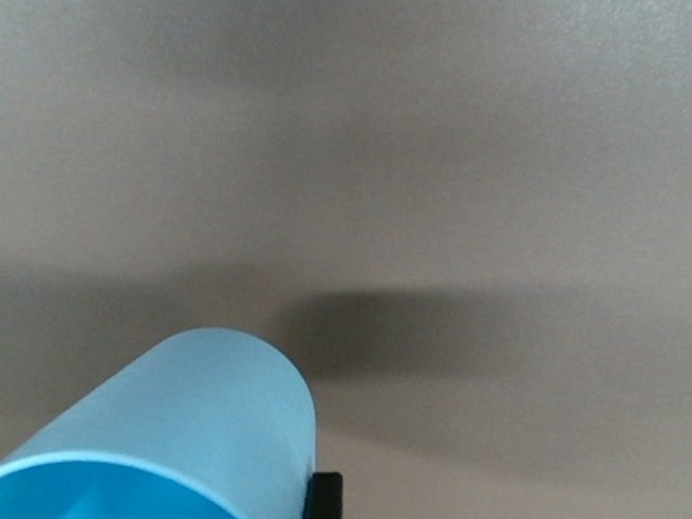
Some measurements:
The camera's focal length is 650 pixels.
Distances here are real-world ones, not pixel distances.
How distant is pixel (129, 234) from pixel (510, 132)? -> Just about 12.8 centimetres.
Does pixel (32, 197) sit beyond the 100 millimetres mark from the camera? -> Yes.
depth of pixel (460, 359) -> Depth: 21.9 centimetres.
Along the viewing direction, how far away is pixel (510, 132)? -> 18.9 centimetres from the camera.
